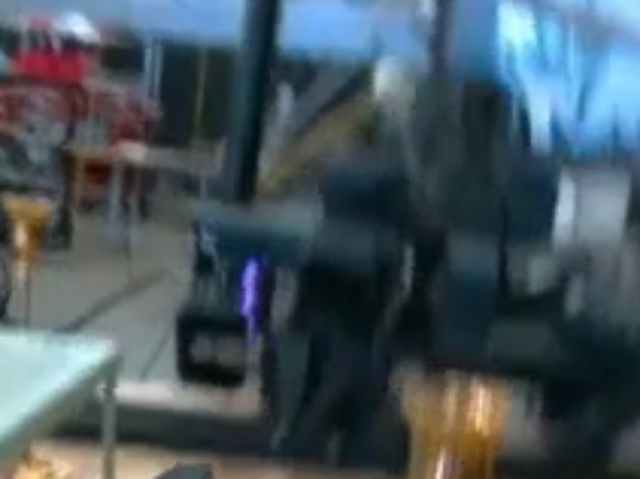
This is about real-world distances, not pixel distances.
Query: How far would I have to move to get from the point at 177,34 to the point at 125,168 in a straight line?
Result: Roughly 0.52 metres in a straight line.
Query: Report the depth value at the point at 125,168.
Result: The camera is 3.76 metres from the point at 125,168.
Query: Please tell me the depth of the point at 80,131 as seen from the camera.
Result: Looks like 3.76 metres.
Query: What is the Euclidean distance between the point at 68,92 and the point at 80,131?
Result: 0.15 metres or so.
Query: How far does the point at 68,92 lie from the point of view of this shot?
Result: Approximately 3.75 metres.
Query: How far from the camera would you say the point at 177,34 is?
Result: Roughly 3.72 metres from the viewpoint.
